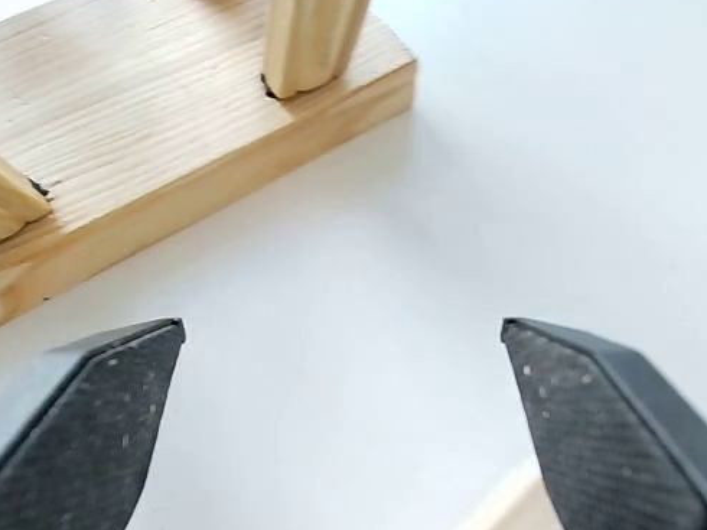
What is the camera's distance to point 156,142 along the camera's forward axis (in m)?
0.179

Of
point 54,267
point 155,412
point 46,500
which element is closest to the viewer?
point 46,500

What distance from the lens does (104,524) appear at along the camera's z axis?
6.6 centimetres

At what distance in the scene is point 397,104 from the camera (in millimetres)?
215

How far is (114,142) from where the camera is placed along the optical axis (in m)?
0.179

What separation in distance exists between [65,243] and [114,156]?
0.126 feet

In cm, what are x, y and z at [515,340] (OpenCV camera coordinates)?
(3.5, 1.6, 9.3)

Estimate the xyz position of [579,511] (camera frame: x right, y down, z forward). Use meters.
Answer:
(0.037, 0.040, 0.067)

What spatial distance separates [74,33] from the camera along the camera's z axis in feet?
0.679

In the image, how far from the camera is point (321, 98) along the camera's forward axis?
0.623ft

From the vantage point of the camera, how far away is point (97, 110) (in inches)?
7.34

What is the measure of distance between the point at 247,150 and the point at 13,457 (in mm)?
144

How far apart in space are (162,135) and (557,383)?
169 millimetres

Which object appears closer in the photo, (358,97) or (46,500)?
(46,500)

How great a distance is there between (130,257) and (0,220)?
0.043 m

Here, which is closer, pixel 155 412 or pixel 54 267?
pixel 155 412

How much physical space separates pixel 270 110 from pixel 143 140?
2.01 inches

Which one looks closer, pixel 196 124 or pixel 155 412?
pixel 155 412

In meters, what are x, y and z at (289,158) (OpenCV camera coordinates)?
(-0.028, -0.046, 0.196)

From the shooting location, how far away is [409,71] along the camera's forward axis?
206mm

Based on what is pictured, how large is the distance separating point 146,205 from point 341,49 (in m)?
0.098

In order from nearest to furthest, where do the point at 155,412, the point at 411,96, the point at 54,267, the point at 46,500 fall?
the point at 46,500 → the point at 155,412 → the point at 54,267 → the point at 411,96

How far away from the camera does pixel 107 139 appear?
0.587ft
